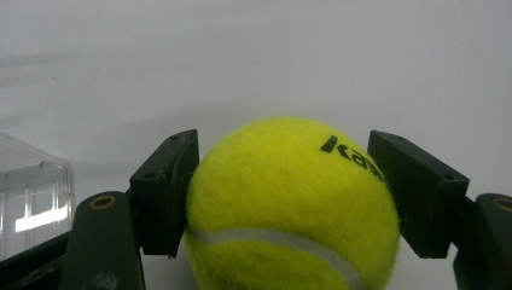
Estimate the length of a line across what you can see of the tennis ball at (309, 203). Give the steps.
Real span ≈ 5.6 cm
Edges: (187, 203), (393, 203)
Apparent span = 393 - 187 = 206 px
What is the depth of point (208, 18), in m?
0.16
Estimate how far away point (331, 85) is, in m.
0.15
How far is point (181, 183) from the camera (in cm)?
8.0
